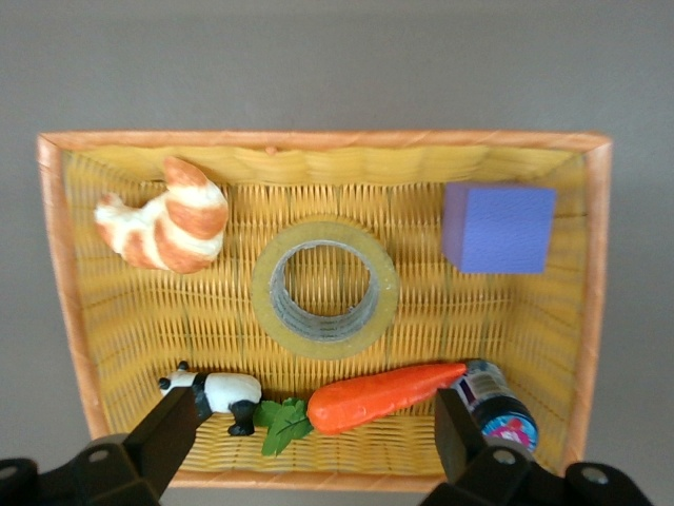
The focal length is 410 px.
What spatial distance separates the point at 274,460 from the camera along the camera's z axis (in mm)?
347

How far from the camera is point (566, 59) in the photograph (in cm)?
32.3

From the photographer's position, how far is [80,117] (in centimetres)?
33.8

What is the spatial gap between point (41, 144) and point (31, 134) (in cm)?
8.5

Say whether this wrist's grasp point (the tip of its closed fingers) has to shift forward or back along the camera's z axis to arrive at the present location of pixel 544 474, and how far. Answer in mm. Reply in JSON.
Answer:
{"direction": "back", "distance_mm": 60}

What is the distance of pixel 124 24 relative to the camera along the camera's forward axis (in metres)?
0.322

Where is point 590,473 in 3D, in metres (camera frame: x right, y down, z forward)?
(0.059, 0.051, 0.095)

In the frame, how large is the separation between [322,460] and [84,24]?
406mm

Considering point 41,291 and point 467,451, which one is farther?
point 41,291

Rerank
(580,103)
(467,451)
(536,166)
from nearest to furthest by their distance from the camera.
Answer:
(467,451) < (536,166) < (580,103)

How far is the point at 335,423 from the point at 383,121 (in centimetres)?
25.8

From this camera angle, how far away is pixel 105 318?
1.089 ft

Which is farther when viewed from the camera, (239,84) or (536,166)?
(239,84)

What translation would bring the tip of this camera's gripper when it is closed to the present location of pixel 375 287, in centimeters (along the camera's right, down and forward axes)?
(3.8, -3.9, 15.6)

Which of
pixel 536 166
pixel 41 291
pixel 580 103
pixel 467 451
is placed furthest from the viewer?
pixel 41 291

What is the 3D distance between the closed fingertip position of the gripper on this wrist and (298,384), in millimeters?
228

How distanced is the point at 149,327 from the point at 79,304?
0.068 metres

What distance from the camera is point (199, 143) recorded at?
283 mm

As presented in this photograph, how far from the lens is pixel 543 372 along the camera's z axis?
34.1cm

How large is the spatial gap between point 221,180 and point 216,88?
0.246ft

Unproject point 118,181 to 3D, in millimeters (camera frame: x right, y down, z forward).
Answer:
(-178, -61, 325)

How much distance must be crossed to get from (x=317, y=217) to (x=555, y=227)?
190 millimetres

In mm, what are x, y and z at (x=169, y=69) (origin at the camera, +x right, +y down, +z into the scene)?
(-139, -153, 329)

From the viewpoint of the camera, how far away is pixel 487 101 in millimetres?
331

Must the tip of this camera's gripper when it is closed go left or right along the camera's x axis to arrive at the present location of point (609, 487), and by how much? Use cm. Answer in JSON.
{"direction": "right", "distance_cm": 7.1}

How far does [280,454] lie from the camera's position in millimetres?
351

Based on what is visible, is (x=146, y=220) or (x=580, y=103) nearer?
(x=146, y=220)
